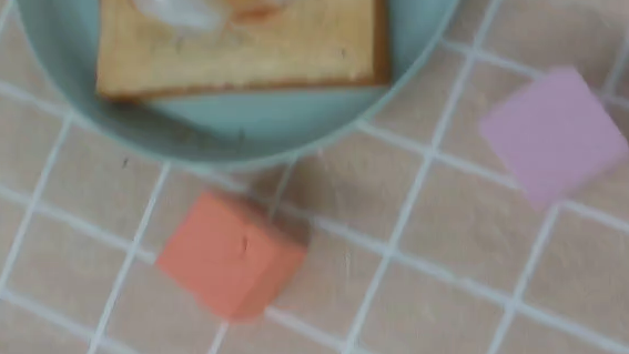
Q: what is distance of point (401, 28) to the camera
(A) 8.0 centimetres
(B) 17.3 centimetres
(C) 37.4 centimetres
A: (C)
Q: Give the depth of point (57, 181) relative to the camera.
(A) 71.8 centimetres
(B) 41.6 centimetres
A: (B)
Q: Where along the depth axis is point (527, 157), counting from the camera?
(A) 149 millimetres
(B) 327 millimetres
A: (B)
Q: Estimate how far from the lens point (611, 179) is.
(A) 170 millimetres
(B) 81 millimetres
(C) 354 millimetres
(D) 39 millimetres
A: (C)
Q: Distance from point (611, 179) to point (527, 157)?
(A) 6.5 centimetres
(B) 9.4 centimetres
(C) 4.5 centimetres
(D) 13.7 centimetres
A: (C)
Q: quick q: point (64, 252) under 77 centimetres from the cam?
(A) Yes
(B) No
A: (A)
